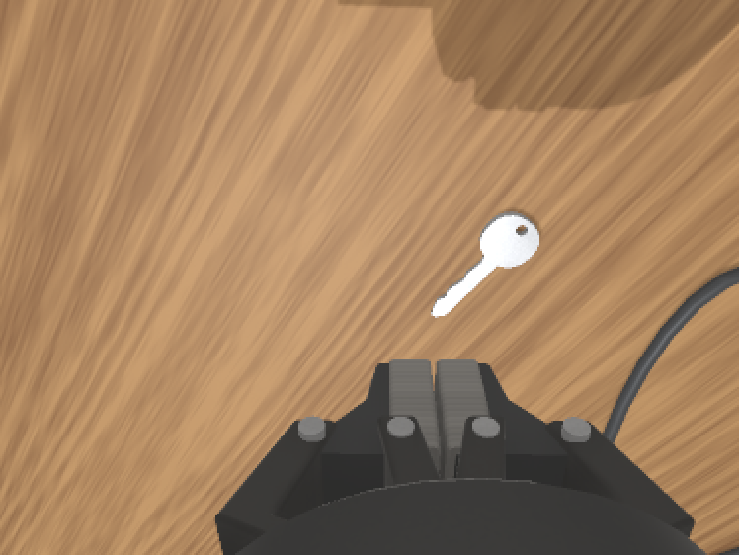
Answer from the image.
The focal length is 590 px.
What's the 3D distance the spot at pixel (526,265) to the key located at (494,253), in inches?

0.6

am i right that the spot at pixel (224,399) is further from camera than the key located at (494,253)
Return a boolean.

true

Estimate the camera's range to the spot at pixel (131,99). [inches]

7.8

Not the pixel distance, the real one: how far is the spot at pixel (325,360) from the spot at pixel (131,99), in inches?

4.9

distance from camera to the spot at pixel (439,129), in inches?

7.7

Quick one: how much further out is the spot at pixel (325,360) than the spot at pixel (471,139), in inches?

2.1

